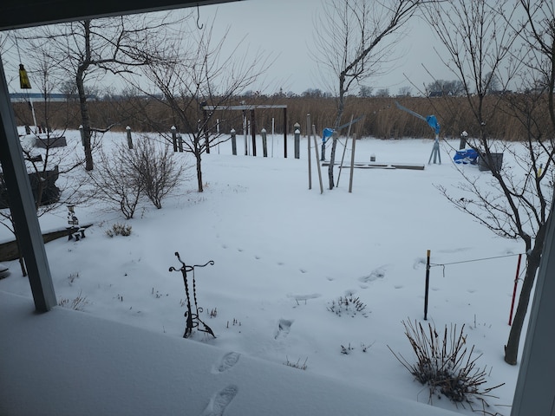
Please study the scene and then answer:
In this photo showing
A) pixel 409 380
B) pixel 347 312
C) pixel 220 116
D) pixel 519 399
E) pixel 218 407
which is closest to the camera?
pixel 519 399

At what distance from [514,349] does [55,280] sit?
156 inches

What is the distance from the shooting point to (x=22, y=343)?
147cm

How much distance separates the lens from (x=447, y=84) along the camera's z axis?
9.74 feet

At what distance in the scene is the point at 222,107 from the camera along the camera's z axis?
7.20m

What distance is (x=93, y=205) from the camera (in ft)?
18.1

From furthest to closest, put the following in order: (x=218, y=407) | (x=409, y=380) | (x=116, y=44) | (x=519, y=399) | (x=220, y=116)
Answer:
(x=220, y=116) > (x=116, y=44) > (x=409, y=380) > (x=218, y=407) > (x=519, y=399)

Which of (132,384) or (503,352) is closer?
(132,384)

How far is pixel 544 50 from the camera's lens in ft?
6.42

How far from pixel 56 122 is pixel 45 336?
23.8 feet

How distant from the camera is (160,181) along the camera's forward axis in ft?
17.4

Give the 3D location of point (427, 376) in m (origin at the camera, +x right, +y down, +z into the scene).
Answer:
(0.92, 1.03, 2.02)

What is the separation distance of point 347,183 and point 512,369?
4743 mm

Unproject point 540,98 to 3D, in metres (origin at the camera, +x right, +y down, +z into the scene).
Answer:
(1.90, -0.79, 2.40)

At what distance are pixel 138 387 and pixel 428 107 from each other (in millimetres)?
12497

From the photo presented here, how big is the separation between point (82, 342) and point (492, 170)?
8.77 feet

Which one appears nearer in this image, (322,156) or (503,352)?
(503,352)

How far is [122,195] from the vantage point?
4.87 m

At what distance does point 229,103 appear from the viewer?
7.95 meters

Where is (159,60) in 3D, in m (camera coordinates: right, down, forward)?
(-2.15, -2.68, 6.02)

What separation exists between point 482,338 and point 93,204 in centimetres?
541

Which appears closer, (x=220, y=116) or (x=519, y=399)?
(x=519, y=399)

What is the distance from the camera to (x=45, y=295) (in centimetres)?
166
